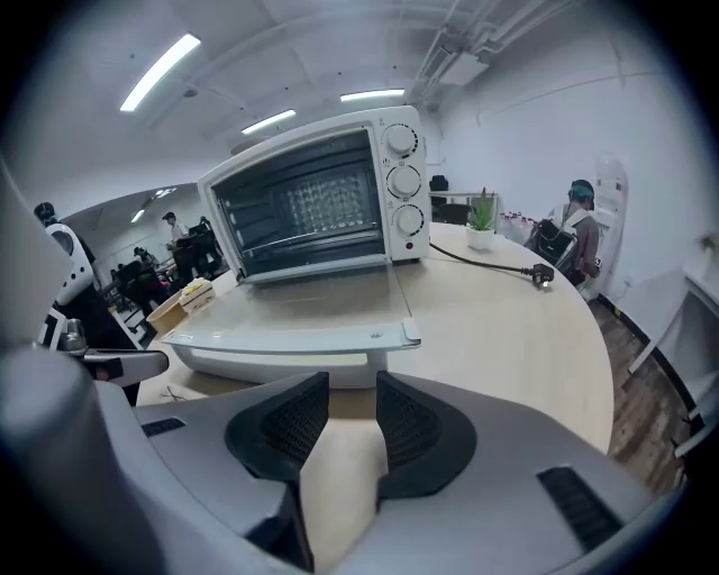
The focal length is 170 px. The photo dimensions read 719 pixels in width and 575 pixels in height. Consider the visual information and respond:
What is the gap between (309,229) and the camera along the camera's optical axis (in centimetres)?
53.1

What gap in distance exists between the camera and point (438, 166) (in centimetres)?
352.1

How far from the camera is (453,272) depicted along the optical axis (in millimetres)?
274

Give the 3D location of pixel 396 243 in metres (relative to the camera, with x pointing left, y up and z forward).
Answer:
(-0.069, 0.080, 0.283)

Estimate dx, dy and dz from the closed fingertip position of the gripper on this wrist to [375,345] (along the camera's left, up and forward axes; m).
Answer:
(-0.021, 0.014, 0.008)

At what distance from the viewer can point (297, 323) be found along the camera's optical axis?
0.753 feet

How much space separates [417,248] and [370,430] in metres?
0.271

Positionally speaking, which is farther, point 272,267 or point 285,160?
point 272,267

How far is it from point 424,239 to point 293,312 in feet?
0.813

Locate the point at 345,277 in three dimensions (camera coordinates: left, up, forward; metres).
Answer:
(0.020, 0.022, 0.323)

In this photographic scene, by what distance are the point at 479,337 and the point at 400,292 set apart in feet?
0.413

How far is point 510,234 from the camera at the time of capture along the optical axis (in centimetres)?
175.8

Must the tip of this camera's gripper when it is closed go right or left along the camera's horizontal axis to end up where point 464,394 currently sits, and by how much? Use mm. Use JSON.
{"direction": "right", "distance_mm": 59}

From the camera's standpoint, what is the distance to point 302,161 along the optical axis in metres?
0.275

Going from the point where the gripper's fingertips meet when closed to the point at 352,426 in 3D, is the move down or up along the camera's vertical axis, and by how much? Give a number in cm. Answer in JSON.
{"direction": "down", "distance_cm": 5.3}

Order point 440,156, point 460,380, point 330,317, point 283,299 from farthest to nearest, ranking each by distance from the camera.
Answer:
point 440,156 > point 283,299 > point 330,317 > point 460,380

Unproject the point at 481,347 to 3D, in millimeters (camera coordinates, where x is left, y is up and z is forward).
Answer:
(-125, -58, 142)

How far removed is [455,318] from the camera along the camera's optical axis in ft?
0.605

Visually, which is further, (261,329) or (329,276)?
(329,276)

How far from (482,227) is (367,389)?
388 mm

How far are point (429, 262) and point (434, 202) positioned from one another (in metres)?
3.764

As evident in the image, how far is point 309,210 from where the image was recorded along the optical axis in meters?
0.496

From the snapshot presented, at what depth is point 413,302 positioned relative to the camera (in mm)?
225

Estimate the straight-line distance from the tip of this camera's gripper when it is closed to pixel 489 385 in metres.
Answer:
0.122

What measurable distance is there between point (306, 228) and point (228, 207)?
25.9 cm

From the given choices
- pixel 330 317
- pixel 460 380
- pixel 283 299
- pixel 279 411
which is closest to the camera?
pixel 279 411

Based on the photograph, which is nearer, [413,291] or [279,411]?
[279,411]
